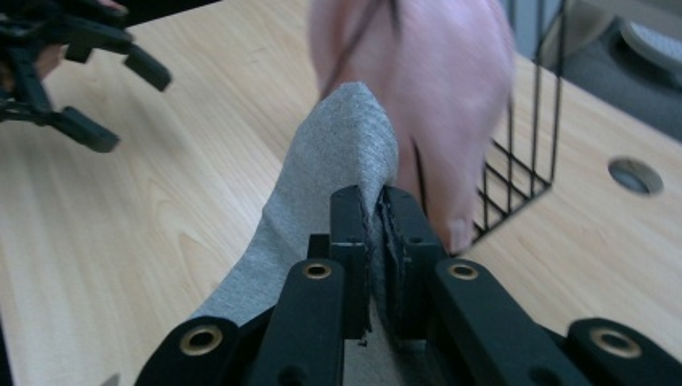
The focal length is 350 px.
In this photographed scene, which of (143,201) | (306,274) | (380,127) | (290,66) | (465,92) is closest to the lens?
(306,274)

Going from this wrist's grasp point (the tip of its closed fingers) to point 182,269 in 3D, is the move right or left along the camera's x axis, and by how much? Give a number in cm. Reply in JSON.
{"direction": "left", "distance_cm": 13.1}

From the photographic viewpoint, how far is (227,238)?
28.8 centimetres

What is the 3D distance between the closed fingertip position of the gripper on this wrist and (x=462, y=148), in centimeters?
11.9

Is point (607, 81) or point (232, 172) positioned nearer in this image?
point (232, 172)

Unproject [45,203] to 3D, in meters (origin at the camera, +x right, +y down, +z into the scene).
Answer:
(-0.256, 0.009, 0.302)

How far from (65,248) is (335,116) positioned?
27.6cm

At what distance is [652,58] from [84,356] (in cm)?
195.0

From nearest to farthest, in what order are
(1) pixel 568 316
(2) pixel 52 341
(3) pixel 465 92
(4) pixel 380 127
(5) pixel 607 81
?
(4) pixel 380 127, (3) pixel 465 92, (2) pixel 52 341, (1) pixel 568 316, (5) pixel 607 81

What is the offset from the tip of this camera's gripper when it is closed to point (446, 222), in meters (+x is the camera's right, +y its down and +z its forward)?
(0.067, 0.015, 0.138)

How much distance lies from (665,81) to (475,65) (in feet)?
5.910

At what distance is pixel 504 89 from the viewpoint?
0.195m

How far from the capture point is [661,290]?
0.899 feet

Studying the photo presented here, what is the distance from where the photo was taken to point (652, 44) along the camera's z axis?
138.8 centimetres

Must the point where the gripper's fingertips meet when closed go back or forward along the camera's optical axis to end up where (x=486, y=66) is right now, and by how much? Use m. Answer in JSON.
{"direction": "forward", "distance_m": 0.072}

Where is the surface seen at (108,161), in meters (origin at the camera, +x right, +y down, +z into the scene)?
(-0.222, -0.030, 0.333)

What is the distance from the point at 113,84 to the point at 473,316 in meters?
0.474

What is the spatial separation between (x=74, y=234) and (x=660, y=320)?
461 millimetres

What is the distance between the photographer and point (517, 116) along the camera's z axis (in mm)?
392

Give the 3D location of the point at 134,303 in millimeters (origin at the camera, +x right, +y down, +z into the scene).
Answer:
(-150, 81, 253)

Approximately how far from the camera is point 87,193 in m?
0.310

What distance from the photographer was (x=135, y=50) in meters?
0.304

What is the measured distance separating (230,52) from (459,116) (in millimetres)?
358

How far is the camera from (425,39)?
175 millimetres

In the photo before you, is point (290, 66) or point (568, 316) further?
point (290, 66)

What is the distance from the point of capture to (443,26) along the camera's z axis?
0.569 ft

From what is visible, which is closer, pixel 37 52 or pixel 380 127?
pixel 380 127
